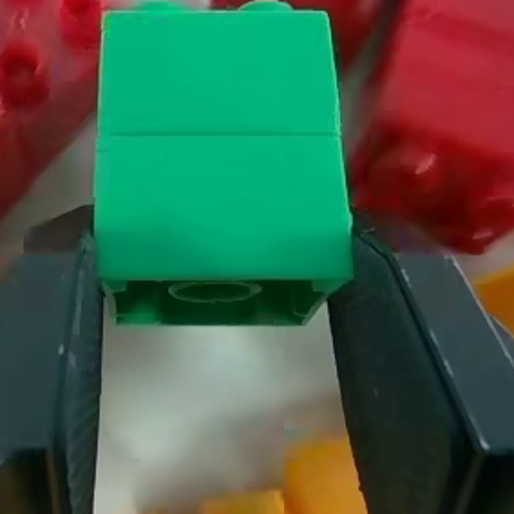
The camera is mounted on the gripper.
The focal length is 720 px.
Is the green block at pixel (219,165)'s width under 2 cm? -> no
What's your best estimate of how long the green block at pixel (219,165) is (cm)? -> 4.3
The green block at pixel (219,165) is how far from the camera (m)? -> 0.088
